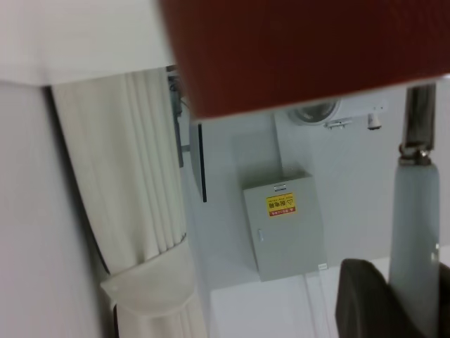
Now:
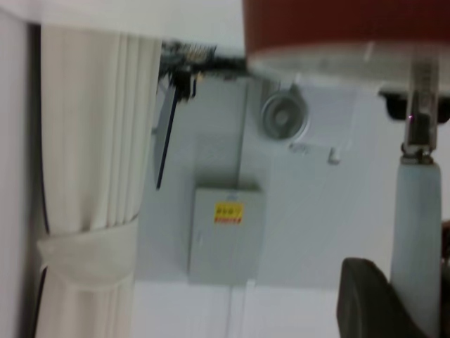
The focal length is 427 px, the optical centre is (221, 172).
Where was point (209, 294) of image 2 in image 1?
[283, 289]
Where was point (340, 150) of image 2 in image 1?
[378, 115]
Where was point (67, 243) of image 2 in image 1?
[127, 278]
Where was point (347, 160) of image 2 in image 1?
[388, 123]
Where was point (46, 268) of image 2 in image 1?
[115, 306]
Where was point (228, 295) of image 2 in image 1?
[303, 283]
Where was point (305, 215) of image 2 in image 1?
[359, 188]
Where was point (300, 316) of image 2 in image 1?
hidden
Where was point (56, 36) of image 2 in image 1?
[68, 93]
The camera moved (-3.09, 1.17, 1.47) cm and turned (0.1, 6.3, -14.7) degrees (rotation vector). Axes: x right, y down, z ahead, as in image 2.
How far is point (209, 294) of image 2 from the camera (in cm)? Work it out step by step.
Match in image 1: (283, 289)
Lens distortion: small
Without the rotation = (283, 289) rotated by (-0.1, -6.3, 14.7) degrees = (205, 295)
Shift in x = 205 - 209 = -4 px, too small to triangulate
Depth by eye ≈ 305.9 cm
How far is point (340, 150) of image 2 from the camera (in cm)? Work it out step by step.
Match in image 1: (378, 115)
Lens distortion: small
Without the rotation = (378, 115) rotated by (-0.1, -6.3, 14.7) degrees = (336, 152)
Shift in x = 336 - 340 = -4 px, too small to triangulate
Depth by eye ≈ 290.9 cm
